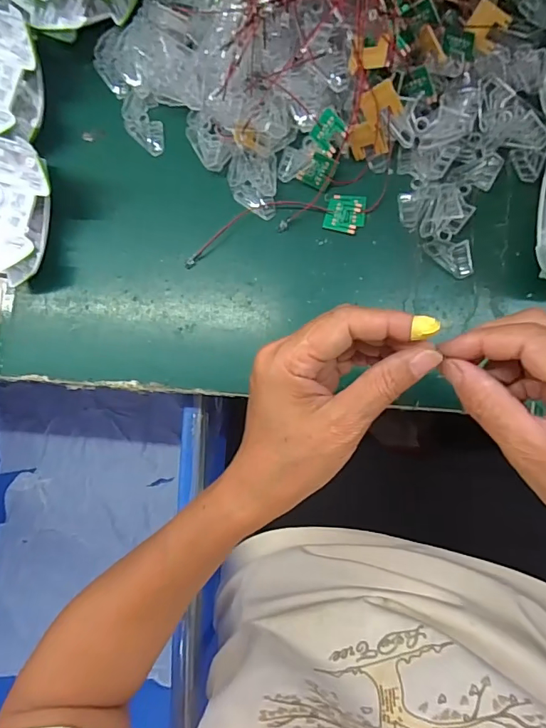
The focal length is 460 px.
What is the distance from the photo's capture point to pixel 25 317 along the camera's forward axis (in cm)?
39.1

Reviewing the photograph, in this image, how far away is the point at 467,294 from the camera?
0.345 metres

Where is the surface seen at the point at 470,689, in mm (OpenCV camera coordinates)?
(118, 194, 278)

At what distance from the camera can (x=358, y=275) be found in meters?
0.356

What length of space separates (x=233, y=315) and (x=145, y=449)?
483 millimetres

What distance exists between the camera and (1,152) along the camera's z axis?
360 millimetres

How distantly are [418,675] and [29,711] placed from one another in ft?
0.792

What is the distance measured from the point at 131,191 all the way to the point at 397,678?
415mm

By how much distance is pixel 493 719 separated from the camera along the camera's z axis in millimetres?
257

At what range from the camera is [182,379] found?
1.211ft

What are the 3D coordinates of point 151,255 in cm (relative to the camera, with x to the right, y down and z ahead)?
(-10.1, -9.0, 38.1)

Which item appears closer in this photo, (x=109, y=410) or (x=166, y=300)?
(x=166, y=300)

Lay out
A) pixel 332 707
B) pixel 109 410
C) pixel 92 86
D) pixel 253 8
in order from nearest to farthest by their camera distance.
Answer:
1. pixel 332 707
2. pixel 253 8
3. pixel 92 86
4. pixel 109 410

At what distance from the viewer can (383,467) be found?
0.587 meters

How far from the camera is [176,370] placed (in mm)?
370

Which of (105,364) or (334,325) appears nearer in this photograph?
(334,325)

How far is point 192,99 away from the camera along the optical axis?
0.355 metres

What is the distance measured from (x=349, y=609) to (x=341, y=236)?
28.9 centimetres

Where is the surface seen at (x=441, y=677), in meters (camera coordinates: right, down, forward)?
(0.106, 0.196, 0.292)

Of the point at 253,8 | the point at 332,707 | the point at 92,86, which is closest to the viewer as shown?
the point at 332,707

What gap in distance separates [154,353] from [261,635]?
0.238m

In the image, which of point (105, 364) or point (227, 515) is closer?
point (227, 515)

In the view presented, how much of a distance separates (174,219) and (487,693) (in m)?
0.391
